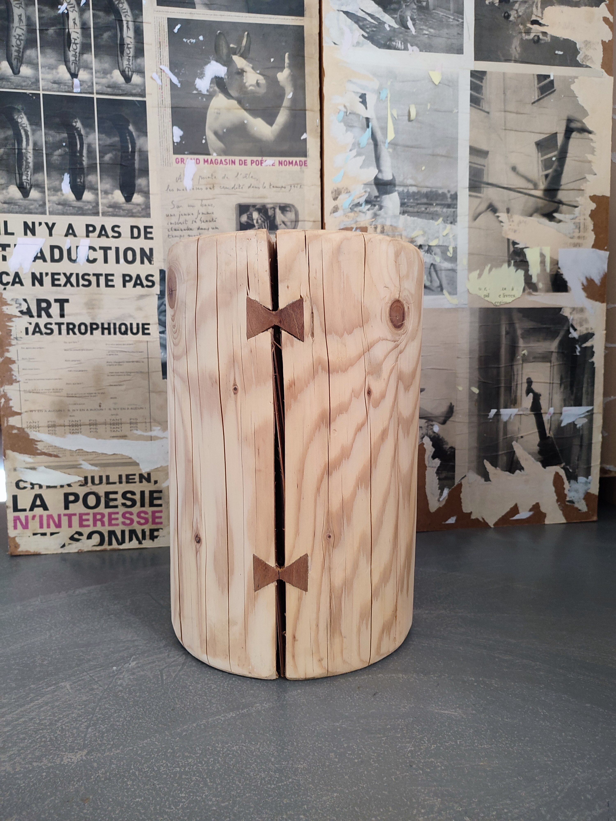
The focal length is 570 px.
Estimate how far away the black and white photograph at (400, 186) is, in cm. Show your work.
Opposite edges: (446, 72), (446, 306)
Physical size ~ 41.2 cm
Apparent size = 306 - 72 = 234 px
Distance from the camera = focal length * physical size / apparent size = 570 * 41.2 / 234 = 100.4 cm
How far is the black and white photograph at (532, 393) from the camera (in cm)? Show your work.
Opposite edges: (516, 307), (516, 471)
Physical size ~ 31.0 cm
Apparent size = 471 - 307 = 164 px
Distance from the camera = focal length * physical size / apparent size = 570 * 31.0 / 164 = 107.7 cm
